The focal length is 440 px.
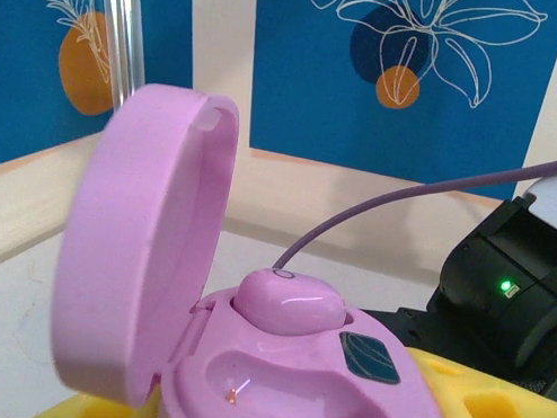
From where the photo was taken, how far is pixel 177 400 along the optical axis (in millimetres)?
58

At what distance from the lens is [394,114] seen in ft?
2.10

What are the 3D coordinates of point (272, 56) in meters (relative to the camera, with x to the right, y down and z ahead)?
(-0.009, -0.234, 0.683)

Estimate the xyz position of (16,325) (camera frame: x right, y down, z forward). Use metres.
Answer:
(-0.300, 0.133, 0.515)

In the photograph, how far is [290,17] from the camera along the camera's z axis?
65.0 cm

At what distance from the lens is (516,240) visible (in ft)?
0.73

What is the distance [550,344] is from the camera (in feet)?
0.62

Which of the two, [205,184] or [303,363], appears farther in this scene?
[205,184]

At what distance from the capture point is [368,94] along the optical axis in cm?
64.6

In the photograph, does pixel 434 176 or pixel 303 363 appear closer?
pixel 303 363

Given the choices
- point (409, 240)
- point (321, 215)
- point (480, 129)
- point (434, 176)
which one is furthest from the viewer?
point (321, 215)

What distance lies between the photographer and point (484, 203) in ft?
2.09

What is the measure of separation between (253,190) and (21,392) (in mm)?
459

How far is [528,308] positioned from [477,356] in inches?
1.55

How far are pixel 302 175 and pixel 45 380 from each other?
0.46 meters

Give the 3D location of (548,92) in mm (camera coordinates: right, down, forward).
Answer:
(348, -150, 554)

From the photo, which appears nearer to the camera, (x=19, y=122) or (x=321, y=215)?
(x=19, y=122)

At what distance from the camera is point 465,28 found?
0.57 m

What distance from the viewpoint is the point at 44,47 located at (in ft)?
2.09

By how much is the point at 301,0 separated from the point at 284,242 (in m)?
0.38

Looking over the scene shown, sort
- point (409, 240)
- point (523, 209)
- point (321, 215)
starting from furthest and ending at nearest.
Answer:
point (321, 215) > point (409, 240) > point (523, 209)

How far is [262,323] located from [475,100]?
23.87 inches

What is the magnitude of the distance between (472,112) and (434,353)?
0.48 meters
